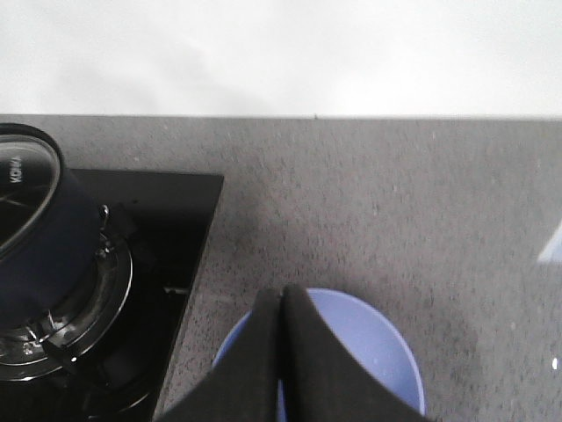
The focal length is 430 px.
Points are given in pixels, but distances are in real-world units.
### Pixel [220, 313] to pixel [144, 154], how far?
25.7 cm

### Pixel [82, 241] to pixel [284, 179], how far?
23.3 cm

### Pixel [232, 105] to pixel [428, 272], how far?
32.9 cm

### Please identify which of pixel [232, 105] and pixel [82, 241] is nearest the camera.
pixel [82, 241]

### What's the camera depth reading for pixel [284, 179]?
51.3 cm

### Give me the range from the camera to pixel [220, 313].
41.8 cm

### Distance from camera to pixel [218, 185]: does it exceed 60 cm?
no

